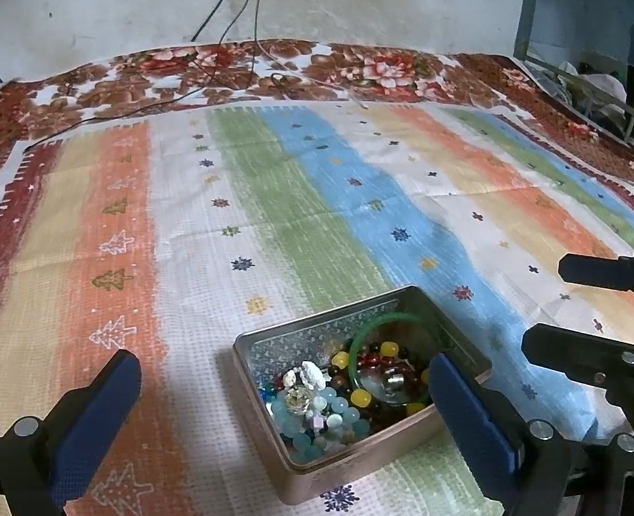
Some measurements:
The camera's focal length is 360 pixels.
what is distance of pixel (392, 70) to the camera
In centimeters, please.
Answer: 98.2
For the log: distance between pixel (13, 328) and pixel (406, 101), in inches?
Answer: 38.4
